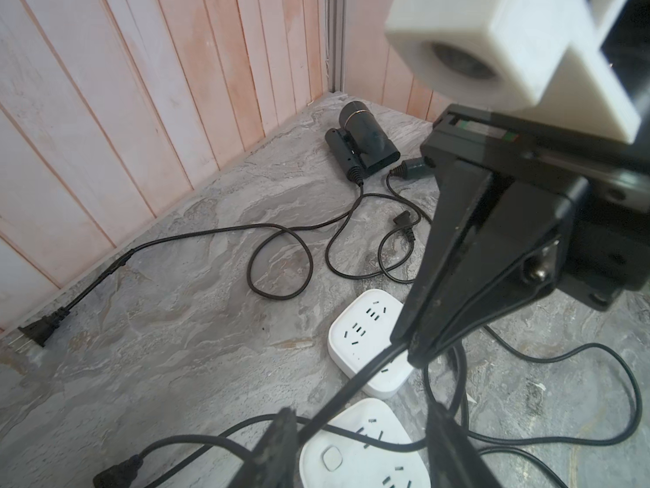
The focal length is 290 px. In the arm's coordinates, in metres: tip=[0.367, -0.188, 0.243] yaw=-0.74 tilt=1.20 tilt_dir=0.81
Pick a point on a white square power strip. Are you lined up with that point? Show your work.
White square power strip: at (350, 474)
Where the gripper would land if lowered straight down: (350, 485)
Offset right in the image ≈ -0.001 m
Offset up in the image ≈ 0.007 m
Image right, in the arm's axes = (cos(yaw), sin(yaw)) = (cos(-0.74), sin(-0.74)) = (0.738, -0.674)
Image up, in the arm's axes = (-sin(yaw), cos(yaw)) = (0.674, 0.738)
Move = offset right * image right + offset up * image up = -0.001 * (0.738, -0.674) + 0.007 * (0.674, 0.738) = (0.004, 0.006) m
Target = tip + move = (0.367, -0.188) + (0.004, 0.006) = (0.371, -0.182) m
Length of the move = sqrt(0.004^2 + 0.006^2) = 0.007 m
Lined up (within 0.02 m)? 0.007 < 0.02, so yes
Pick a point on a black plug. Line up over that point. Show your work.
Black plug: at (112, 481)
Where the gripper would land if lowered straight down: (350, 485)
Offset right in the image ≈ -0.207 m
Offset up in the image ≈ 0.004 m
Image right, in the arm's axes = (cos(yaw), sin(yaw)) = (cos(-0.74), sin(-0.74)) = (0.738, -0.674)
Image up, in the arm's axes = (-sin(yaw), cos(yaw)) = (0.674, 0.738)
Move = offset right * image right + offset up * image up = -0.207 * (0.738, -0.674) + 0.004 * (0.674, 0.738) = (-0.150, 0.142) m
Target = tip + move = (0.367, -0.188) + (-0.150, 0.142) = (0.217, -0.046) m
Length of the move = sqrt((-0.150)^2 + 0.142^2) = 0.207 m
Lined up already (within 0.02 m)? 0.207 >= 0.02, so no
